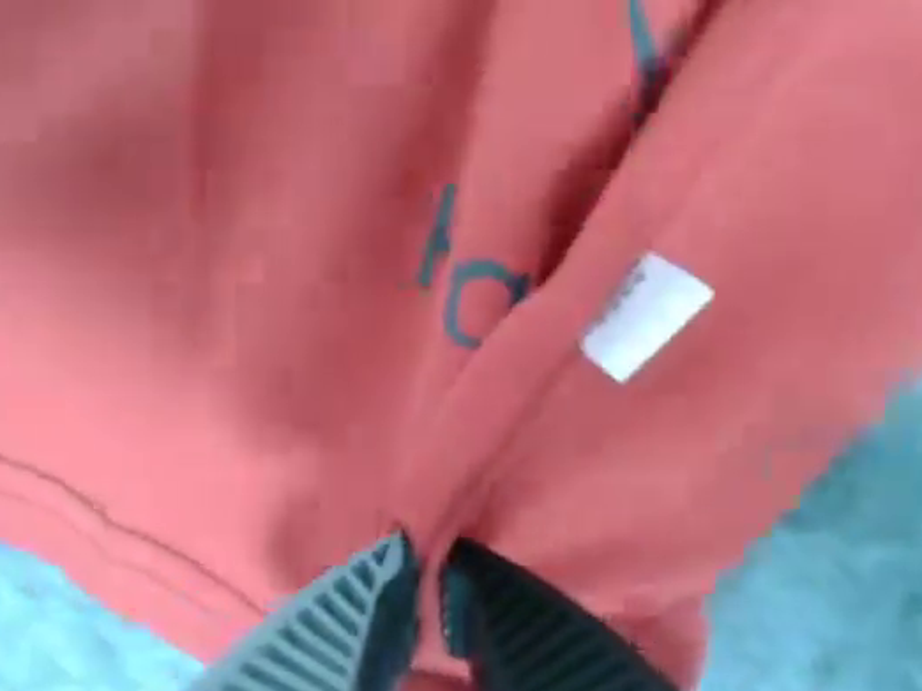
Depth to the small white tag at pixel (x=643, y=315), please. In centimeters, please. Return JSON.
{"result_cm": 14.4}
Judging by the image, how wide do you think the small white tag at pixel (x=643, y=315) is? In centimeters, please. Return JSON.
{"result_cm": 1.3}
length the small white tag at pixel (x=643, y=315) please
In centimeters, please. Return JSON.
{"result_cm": 2.3}
